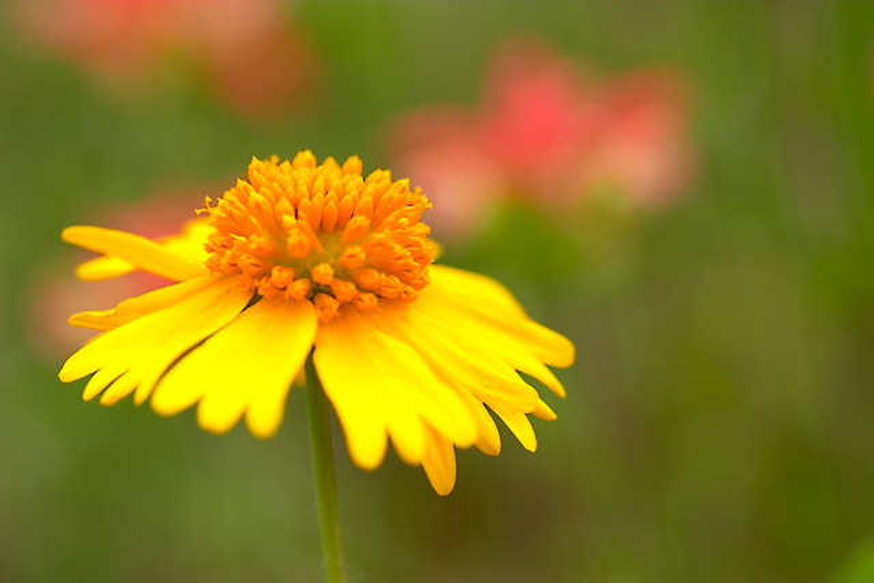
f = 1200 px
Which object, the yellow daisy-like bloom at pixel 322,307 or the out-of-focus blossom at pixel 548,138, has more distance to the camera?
The out-of-focus blossom is the farther one.

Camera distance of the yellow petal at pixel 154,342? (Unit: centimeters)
I'd estimate 8.8 centimeters.

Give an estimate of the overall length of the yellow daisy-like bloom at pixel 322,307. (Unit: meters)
Probably 0.037 meters.

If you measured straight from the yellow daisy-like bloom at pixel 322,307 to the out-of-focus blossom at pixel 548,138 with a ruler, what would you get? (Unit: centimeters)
Around 9.3 centimeters, point to point.

